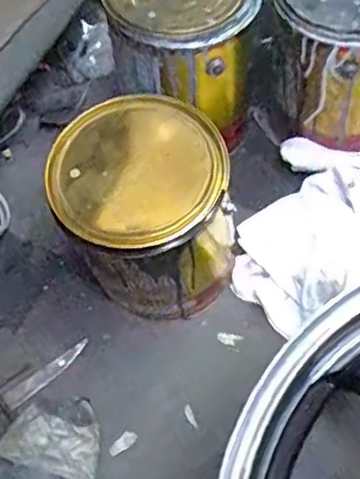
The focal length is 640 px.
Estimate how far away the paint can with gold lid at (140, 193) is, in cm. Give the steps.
Opposite edges: (140, 93), (140, 317)
Physical span ≈ 22.9 cm
Apparent span = 317 - 93 = 224 px
Depth = focal length · physical span / apparent span = 640 · 22.9 / 224 = 65.4 cm
